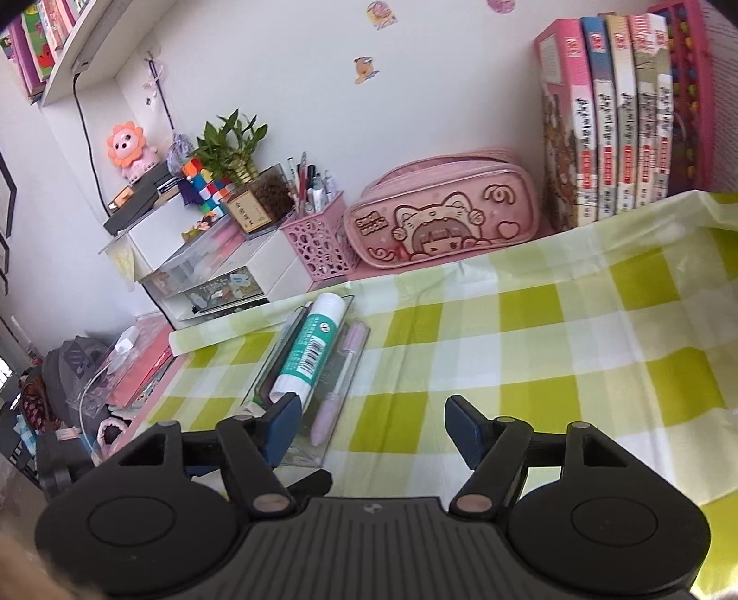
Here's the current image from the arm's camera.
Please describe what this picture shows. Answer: The picture shows a desk covered with a green and white checked cloth, holding stationery, a pink pencil case, books and a potted plant, with black gripper parts in the foreground.
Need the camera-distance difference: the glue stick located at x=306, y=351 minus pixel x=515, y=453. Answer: about 19.2 cm
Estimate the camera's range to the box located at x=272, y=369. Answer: about 25.7 cm
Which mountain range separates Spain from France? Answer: The Pyrenees separate Spain from France.
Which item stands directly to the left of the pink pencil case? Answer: A pink basket holding pens stands directly to its left.
